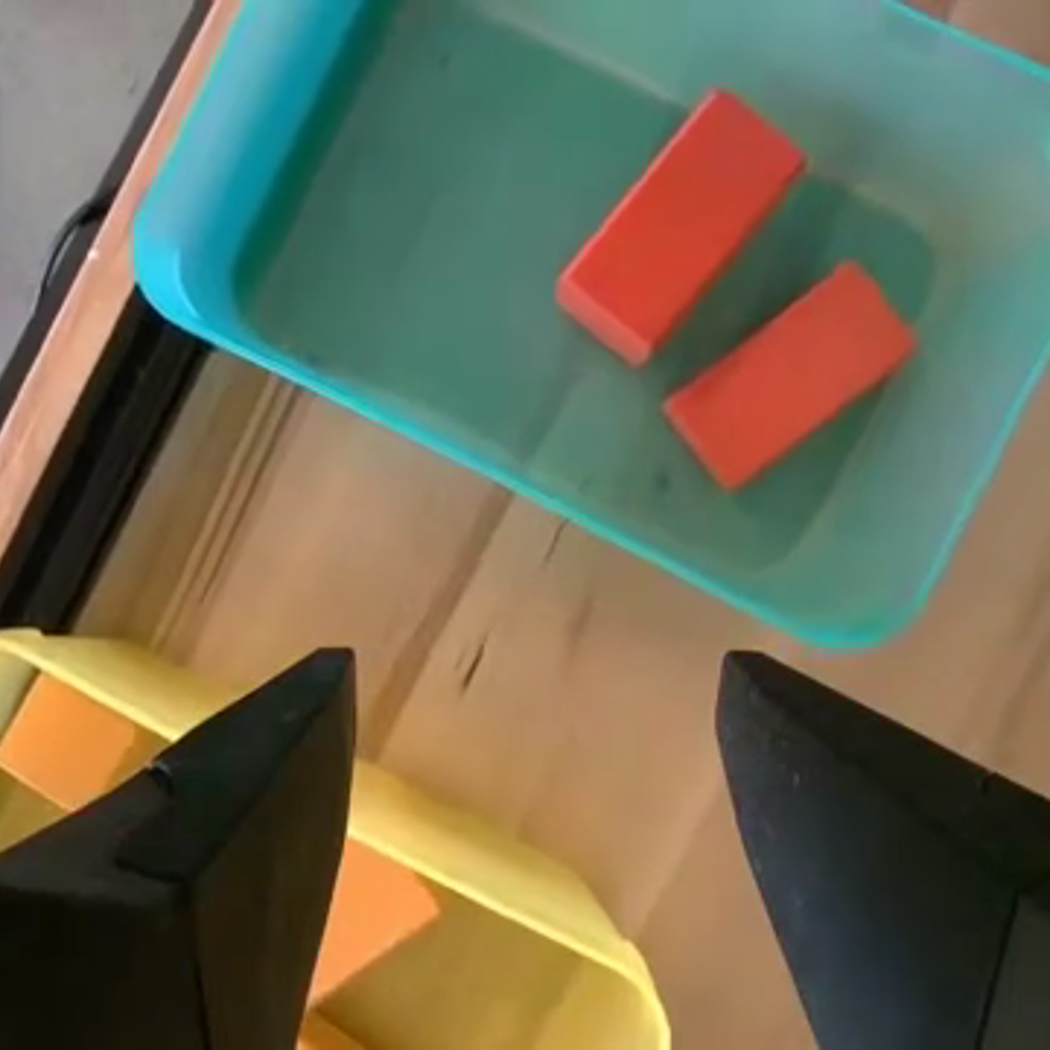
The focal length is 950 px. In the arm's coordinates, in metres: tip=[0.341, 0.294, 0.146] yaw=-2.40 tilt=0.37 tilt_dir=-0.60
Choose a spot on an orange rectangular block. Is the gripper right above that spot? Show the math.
Orange rectangular block: pixel (74, 745)
Going straight down, the gripper lands at: (556, 611)
Error right in the image ~ -0.122 m
Error up in the image ~ -0.032 m
Image right, in the arm's axes = (cos(yaw), sin(yaw)) = (cos(-2.40), sin(-2.40)) = (-0.737, -0.675)
Image up, in the arm's axes = (-sin(yaw), cos(yaw)) = (0.675, -0.737)
Move = error right * image right + error up * image up = -0.122 * (-0.737, -0.675) + (-0.032) * (0.675, -0.737) = (0.068, 0.106) m
New position = tip + move = (0.341, 0.294) + (0.068, 0.106) = (0.409, 0.400) m
Distance to move = sqrt(0.068**2 + 0.106**2) = 0.126 m
Lined up (within 0.02 m)? 0.126 >= 0.02, so no
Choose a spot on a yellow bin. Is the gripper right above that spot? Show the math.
Yellow bin: pixel (523, 975)
Going straight down, the gripper lands at: (556, 611)
Error right in the image ~ -0.010 m
Error up in the image ~ -0.103 m
Image right, in the arm's axes = (cos(yaw), sin(yaw)) = (cos(-2.40), sin(-2.40)) = (-0.737, -0.675)
Image up, in the arm's axes = (-sin(yaw), cos(yaw)) = (0.675, -0.737)
Move = error right * image right + error up * image up = -0.010 * (-0.737, -0.675) + (-0.103) * (0.675, -0.737) = (-0.062, 0.083) m
New position = tip + move = (0.341, 0.294) + (-0.062, 0.083) = (0.279, 0.377) m
Distance to move = sqrt((-0.062)**2 + 0.083**2) = 0.104 m
Lined up (within 0.02 m)? 0.104 >= 0.02, so no
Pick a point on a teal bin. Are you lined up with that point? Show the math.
Teal bin: pixel (418, 141)
Going straight down, the gripper lands at: (556, 611)
Error right in the image ~ -0.037 m
Error up in the image ~ 0.131 m
Image right, in the arm's axes = (cos(yaw), sin(yaw)) = (cos(-2.40), sin(-2.40)) = (-0.737, -0.675)
Image up, in the arm's axes = (-sin(yaw), cos(yaw)) = (0.675, -0.737)
Move = error right * image right + error up * image up = -0.037 * (-0.737, -0.675) + 0.131 * (0.675, -0.737) = (0.116, -0.072) m
New position = tip + move = (0.341, 0.294) + (0.116, -0.072) = (0.457, 0.222) m
Distance to move = sqrt(0.116**2 + (-0.072)**2) = 0.137 m
Lined up (within 0.02 m)? 0.137 >= 0.02, so no
